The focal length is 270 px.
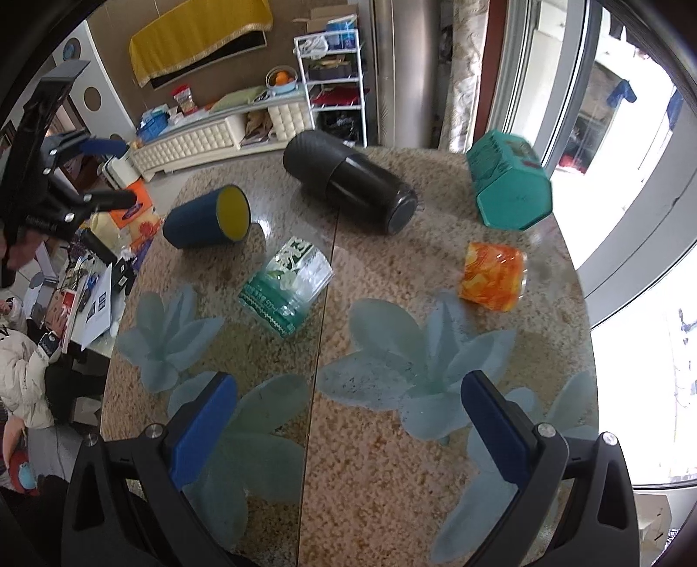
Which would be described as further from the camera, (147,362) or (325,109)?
(325,109)

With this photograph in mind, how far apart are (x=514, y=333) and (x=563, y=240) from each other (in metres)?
0.185

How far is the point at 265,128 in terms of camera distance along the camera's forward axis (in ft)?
5.412

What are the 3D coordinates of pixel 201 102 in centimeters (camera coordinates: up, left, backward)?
(155.0, 119.9, -146.1)

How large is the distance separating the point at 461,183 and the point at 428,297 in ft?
0.656

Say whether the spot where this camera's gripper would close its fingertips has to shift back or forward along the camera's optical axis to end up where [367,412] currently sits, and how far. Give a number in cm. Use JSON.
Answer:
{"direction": "forward", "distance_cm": 9.9}

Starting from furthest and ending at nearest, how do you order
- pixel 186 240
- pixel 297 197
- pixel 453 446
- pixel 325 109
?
pixel 325 109 → pixel 297 197 → pixel 186 240 → pixel 453 446

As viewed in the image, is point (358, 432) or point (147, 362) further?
point (147, 362)

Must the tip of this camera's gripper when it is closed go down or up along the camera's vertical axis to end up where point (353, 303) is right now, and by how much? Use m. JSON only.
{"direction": "up", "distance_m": 0.029}

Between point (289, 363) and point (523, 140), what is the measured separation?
1.261ft

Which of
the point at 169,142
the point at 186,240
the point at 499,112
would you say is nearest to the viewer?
the point at 186,240

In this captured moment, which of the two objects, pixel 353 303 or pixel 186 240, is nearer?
pixel 353 303

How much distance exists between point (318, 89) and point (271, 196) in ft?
4.958

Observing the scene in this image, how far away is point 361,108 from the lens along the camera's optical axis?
1.270 metres

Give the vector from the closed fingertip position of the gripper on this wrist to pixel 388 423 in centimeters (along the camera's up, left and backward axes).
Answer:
(-7.9, -3.3, -9.3)

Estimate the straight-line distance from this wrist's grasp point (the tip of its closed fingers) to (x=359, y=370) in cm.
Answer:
12.3

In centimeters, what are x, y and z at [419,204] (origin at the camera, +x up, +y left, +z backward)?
(12.1, -9.1, -33.1)

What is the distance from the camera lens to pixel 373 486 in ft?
0.644

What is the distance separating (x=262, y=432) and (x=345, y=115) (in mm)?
1737

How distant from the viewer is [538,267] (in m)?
0.275

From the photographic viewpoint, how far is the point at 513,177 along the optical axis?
0.754ft

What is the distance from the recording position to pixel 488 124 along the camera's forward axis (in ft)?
3.724

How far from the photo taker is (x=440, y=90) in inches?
44.59

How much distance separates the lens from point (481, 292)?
0.226m

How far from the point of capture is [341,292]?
285 mm

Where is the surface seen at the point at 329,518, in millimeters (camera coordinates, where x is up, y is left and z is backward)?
(-205, 20, -183)

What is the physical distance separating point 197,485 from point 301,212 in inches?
14.33
